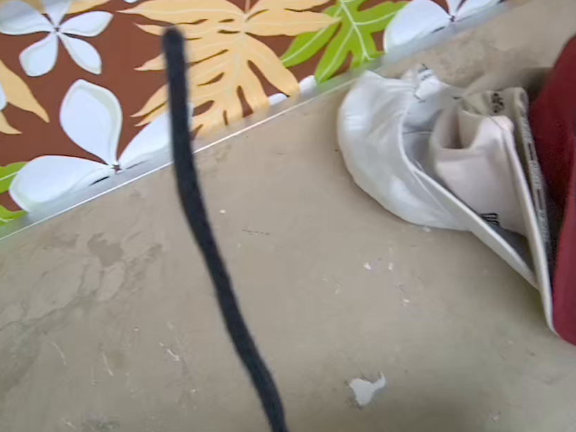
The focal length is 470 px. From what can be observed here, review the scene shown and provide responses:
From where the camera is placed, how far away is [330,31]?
60.1 cm

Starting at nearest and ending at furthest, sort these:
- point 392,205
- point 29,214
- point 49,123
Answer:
point 392,205 < point 49,123 < point 29,214

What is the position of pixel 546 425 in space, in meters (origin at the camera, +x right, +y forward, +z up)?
(0.195, 0.344, -0.148)

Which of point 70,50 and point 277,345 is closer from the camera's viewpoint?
point 277,345

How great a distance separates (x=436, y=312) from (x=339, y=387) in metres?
0.11

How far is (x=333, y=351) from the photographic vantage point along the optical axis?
398mm

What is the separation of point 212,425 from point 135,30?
1.205 feet

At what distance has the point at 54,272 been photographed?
0.48m

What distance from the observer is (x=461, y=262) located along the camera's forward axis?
43.5 cm

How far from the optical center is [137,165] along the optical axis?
0.59m

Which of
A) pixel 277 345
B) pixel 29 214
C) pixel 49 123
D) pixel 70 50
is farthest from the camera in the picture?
pixel 29 214

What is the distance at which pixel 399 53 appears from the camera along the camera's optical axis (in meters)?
0.66

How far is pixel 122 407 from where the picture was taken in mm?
391

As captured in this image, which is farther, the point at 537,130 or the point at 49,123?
the point at 49,123

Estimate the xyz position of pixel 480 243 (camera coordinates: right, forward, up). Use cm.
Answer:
(18.3, 44.3, -2.6)

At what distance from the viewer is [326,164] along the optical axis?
52.7 centimetres

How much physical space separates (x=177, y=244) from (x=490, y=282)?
0.997ft

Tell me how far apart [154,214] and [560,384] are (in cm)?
40.9

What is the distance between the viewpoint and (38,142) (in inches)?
20.41

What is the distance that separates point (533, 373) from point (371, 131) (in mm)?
238

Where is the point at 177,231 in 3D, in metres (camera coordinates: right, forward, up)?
(-0.116, 0.496, -0.017)

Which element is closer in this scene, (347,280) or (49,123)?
(347,280)

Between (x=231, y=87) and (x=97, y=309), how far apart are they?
0.29 metres
